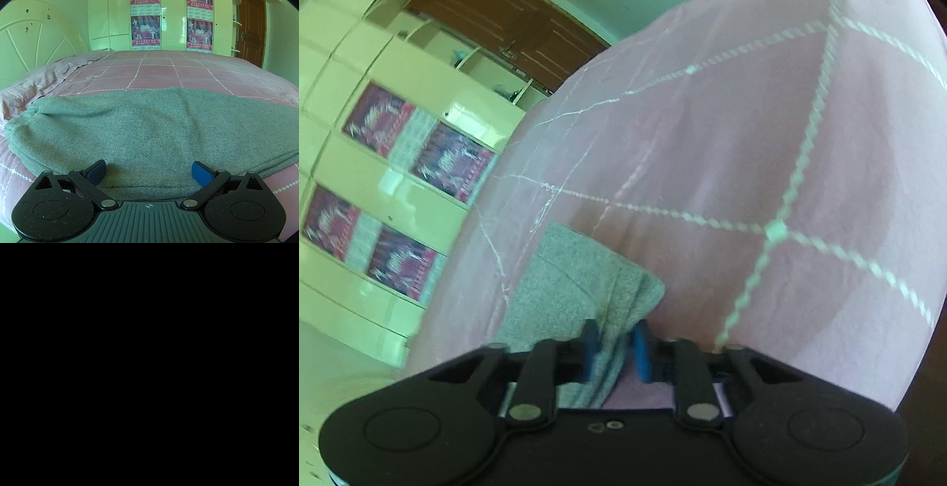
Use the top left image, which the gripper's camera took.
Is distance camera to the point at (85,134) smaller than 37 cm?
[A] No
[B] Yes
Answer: [B]
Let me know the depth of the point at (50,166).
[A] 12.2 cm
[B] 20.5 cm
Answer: [A]
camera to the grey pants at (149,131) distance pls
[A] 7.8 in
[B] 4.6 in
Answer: [A]
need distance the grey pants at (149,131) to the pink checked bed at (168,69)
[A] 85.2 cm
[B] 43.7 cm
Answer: [B]
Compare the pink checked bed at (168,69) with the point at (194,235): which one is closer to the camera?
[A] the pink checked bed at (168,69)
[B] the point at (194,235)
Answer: [B]
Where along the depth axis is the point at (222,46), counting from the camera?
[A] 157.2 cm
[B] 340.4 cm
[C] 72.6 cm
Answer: [A]
